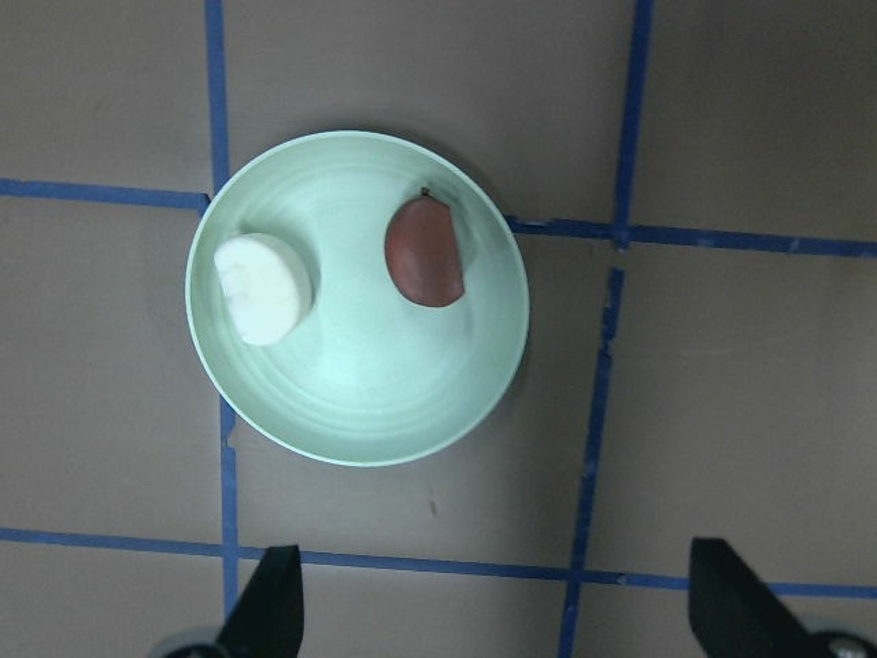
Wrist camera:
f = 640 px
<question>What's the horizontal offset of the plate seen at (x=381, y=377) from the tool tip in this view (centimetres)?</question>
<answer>left 5.3 centimetres</answer>
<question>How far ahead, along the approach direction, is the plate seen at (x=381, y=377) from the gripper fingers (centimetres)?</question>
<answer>24.7 centimetres</answer>
